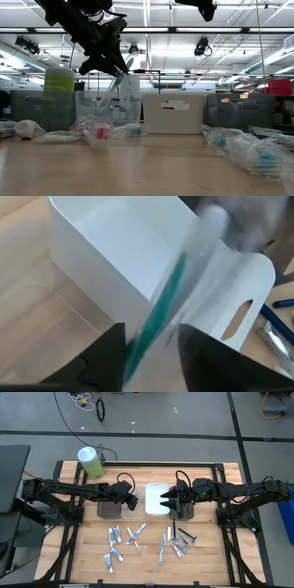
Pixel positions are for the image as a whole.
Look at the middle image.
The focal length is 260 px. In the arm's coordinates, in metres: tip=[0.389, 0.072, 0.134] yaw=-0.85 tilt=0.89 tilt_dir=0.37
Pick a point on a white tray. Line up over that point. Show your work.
White tray: at (136, 250)
Where the gripper would land: (82, 379)
Gap right in the picture ≈ 0.045 m
Gap up in the picture ≈ 0.136 m
Picture right, in the arm's axes = (cos(yaw), sin(yaw)) = (cos(-0.85), sin(-0.85)) = (0.660, -0.751)
Picture up, in the arm's axes = (-sin(yaw), cos(yaw)) = (0.751, 0.660)
Move = gap right × picture right + gap up × picture up = 0.045 × (0.660, -0.751) + 0.136 × (0.751, 0.660) = (0.132, 0.056) m
Goal = tip + move = (0.389, 0.072) + (0.132, 0.056) = (0.521, 0.128) m
Length of the move = √(0.132² + 0.056²) = 0.143 m
Lined up to begin with (within 0.02 m)? 0.143 ≥ 0.02, so no
